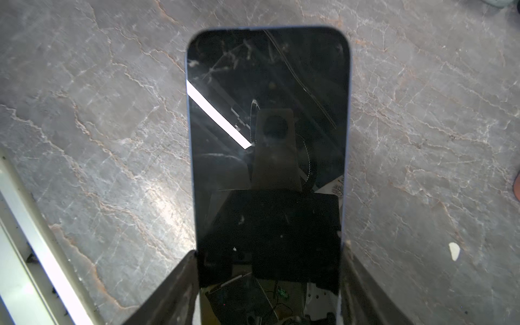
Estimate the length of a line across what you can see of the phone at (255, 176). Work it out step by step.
True span ≈ 6.8 cm
Opposite edges: (192, 177), (343, 175)
Apparent span = √((343 - 192)² + (177 - 175)²) = 151 px
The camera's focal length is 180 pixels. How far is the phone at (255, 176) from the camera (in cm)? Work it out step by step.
Distance = focal length × true span / apparent span = 180 × 6.8 / 151 = 8.1 cm
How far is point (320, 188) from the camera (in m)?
0.082
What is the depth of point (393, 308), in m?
0.062
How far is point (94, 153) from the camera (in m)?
0.154
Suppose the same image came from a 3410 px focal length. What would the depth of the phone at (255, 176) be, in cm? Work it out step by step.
Distance = focal length × true span / apparent span = 3410 × 6.8 / 151 = 153.6 cm
